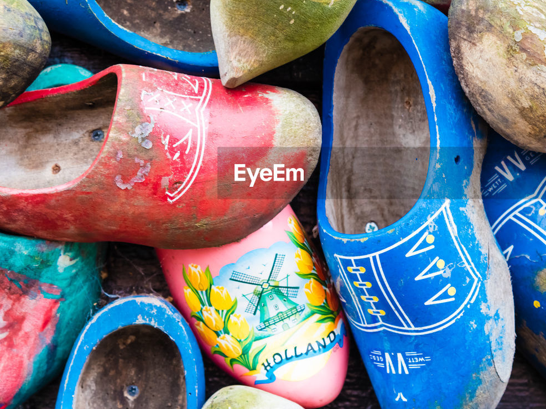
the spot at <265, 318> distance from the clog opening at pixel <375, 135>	146 mm
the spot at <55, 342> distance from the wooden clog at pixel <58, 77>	168 mm
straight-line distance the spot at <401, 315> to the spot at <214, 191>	133 mm
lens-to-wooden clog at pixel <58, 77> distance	469 mm
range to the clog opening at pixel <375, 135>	507 mm
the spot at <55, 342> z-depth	460 mm
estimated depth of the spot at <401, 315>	437 mm
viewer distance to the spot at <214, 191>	417 mm
